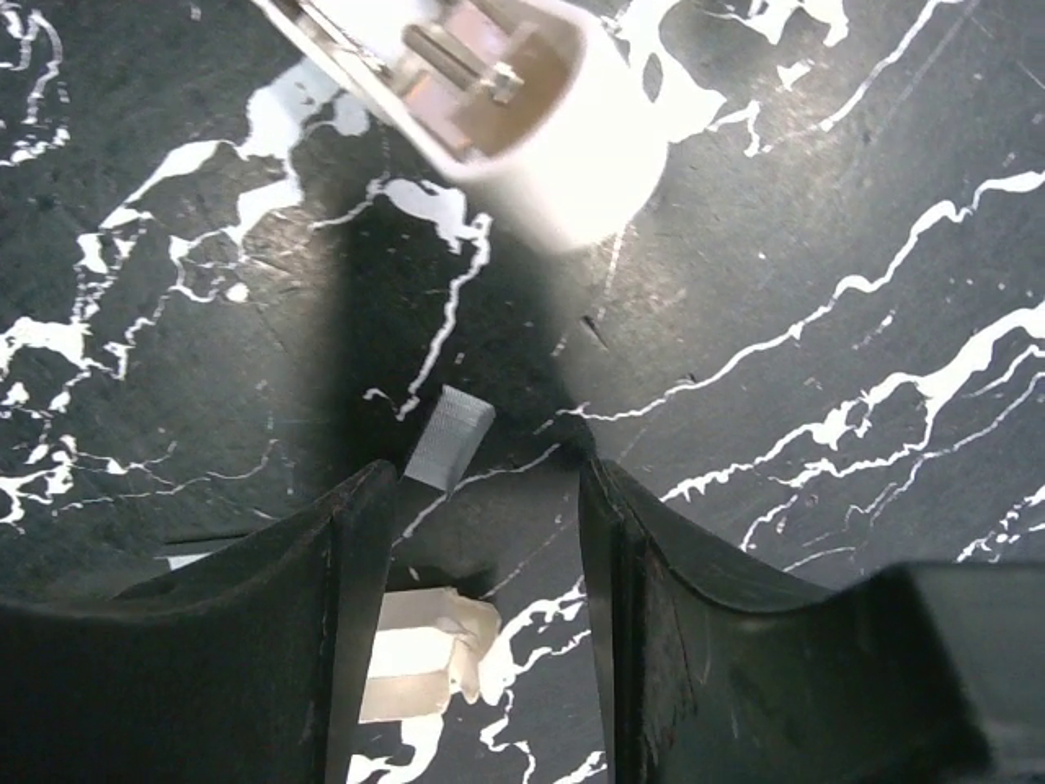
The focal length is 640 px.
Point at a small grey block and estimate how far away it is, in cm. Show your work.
Location: (462, 417)
Endpoints: (425, 429), (474, 452)
Apparent size = √((474 - 425)² + (452 - 429)²) = 54 px
Actual size ≈ 1.3 cm
Depth = focal length · actual size / apparent size = 640 · 1.3 / 54 = 15.4 cm
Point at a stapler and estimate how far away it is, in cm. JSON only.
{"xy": [516, 97], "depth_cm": 6.6}
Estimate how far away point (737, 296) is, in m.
0.145
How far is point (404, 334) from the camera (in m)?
0.141
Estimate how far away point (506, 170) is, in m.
0.063
